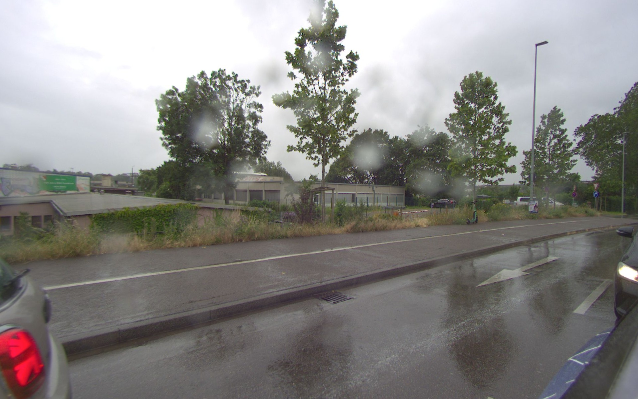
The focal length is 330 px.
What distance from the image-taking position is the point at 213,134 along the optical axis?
34.9m

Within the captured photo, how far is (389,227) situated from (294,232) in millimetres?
4670

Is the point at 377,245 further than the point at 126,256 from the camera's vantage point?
Yes

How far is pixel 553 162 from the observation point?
27.9 meters

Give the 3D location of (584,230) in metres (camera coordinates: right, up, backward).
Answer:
(13.76, -1.70, -16.80)

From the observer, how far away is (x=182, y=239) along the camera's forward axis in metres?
8.30

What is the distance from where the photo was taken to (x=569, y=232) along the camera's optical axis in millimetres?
15341

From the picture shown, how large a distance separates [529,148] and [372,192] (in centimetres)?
3282

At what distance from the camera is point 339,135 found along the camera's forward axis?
1288cm

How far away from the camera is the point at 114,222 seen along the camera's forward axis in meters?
17.0

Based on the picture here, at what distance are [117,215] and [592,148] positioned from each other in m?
60.1

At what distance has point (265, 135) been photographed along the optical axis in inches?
1459

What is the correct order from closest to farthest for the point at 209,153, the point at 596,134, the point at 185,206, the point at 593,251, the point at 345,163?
the point at 593,251 < the point at 185,206 < the point at 209,153 < the point at 596,134 < the point at 345,163

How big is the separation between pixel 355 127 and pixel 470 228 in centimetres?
659

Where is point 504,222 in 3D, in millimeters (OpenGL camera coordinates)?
(10490, -1415, -18275)

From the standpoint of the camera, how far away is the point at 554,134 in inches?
1086

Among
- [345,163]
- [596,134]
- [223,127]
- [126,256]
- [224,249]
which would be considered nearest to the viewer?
[126,256]

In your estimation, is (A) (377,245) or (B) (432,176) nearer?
(A) (377,245)

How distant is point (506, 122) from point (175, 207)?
20010mm

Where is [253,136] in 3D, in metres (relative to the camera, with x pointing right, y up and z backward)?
(-7.30, 6.79, -39.18)

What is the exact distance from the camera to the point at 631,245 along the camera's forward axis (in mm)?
4227

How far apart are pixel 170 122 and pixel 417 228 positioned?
84.2 ft

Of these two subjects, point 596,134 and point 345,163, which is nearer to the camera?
point 596,134
